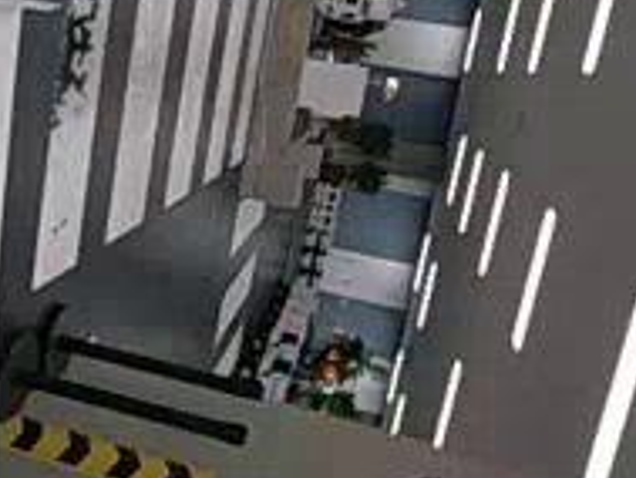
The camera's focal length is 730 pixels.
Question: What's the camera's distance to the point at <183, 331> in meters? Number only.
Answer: 5.65

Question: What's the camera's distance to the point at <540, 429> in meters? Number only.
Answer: 5.67

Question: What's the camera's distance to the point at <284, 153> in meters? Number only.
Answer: 7.84

